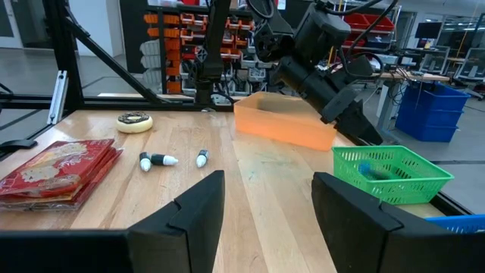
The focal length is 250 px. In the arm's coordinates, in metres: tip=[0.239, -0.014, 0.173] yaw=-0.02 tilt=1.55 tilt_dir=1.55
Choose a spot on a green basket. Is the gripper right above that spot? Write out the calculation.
Green basket: at (418, 179)
Going straight down, the gripper lands: below the picture
Gap right in the picture ≈ 0.253 m
Gap up in the picture ≈ 0.217 m
Picture right, in the arm's axes = (cos(yaw), sin(yaw)) = (cos(-0.02), sin(-0.02)) = (1.000, -0.020)
Picture up, in the arm's axes = (-sin(yaw), cos(yaw)) = (0.020, 1.000)
Move = gap right × picture right + gap up × picture up = 0.253 × (1.000, -0.020) + 0.217 × (0.020, 1.000) = (0.257, 0.212) m
Goal = tip + move = (0.239, -0.014) + (0.257, 0.212) = (0.496, 0.198) m
Distance to move = √(0.257² + 0.212²) = 0.333 m
Lined up (within 0.02 m)? 0.333 ≥ 0.02, so no
